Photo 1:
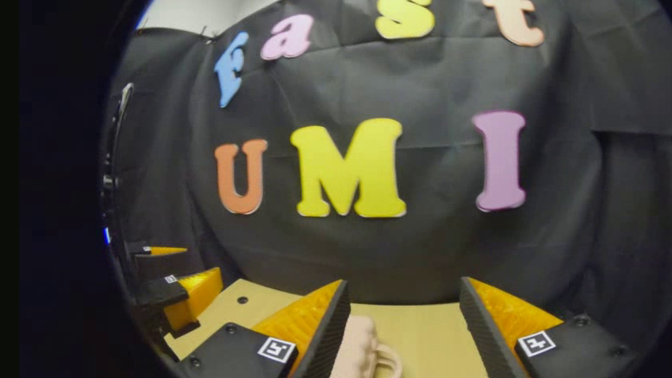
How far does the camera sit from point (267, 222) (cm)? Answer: 97.0
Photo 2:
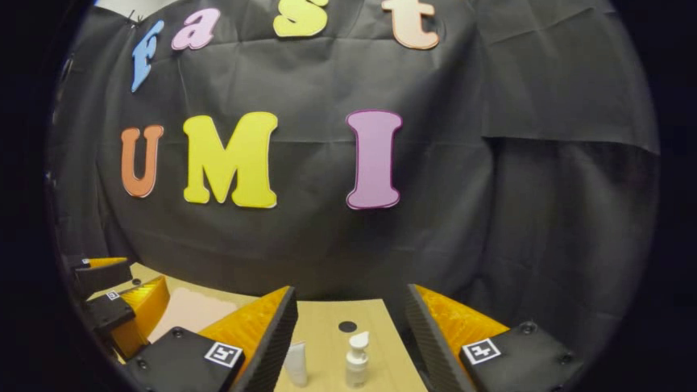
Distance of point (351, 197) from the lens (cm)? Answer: 78.1
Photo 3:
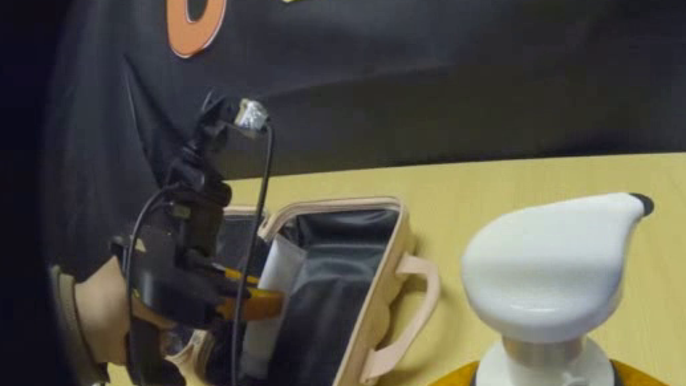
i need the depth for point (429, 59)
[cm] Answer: 66.7
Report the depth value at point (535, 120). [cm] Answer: 65.2
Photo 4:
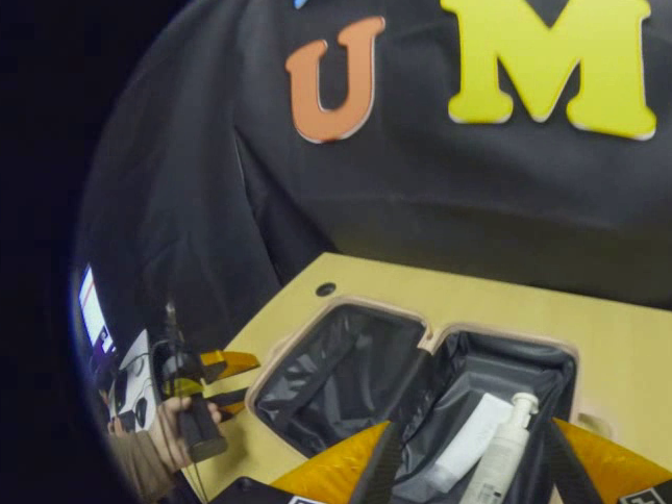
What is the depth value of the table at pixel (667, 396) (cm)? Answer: 27.2
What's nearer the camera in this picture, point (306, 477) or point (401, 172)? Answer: point (306, 477)
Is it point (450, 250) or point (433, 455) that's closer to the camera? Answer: point (433, 455)
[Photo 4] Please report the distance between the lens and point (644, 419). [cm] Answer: 26.5
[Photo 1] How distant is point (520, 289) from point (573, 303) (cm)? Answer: 32.9
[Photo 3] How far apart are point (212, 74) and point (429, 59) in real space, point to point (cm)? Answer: 48.6
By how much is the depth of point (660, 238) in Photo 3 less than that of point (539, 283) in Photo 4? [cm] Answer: 17.8
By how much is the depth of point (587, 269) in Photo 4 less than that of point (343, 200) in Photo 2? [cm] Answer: 25.3
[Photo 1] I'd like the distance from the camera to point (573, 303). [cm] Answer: 61.0
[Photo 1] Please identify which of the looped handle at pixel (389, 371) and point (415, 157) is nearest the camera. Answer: looped handle at pixel (389, 371)
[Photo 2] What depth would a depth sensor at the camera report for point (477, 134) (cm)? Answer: 83.1
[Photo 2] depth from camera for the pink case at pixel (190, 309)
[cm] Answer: 70.2
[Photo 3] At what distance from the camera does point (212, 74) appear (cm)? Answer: 89.1
